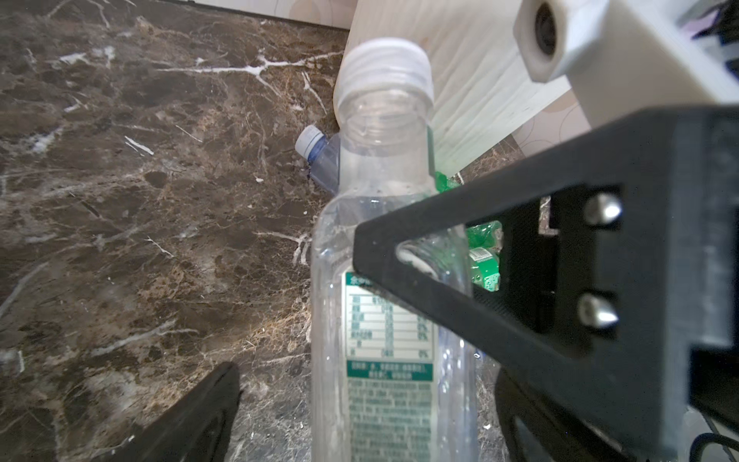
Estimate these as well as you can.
How far across, left or right, is the blue-tinted bottle at (320, 160) from the jaws in millimetres?
Answer:
Left by 43mm.
Camera frame question: should the TCP go up or down to point at the blue-tinted bottle at (320, 160)?
Answer:
Up.
How far is the blue-tinted bottle at (320, 160) from where the picture was taken in millimetres?
Answer:
260mm.
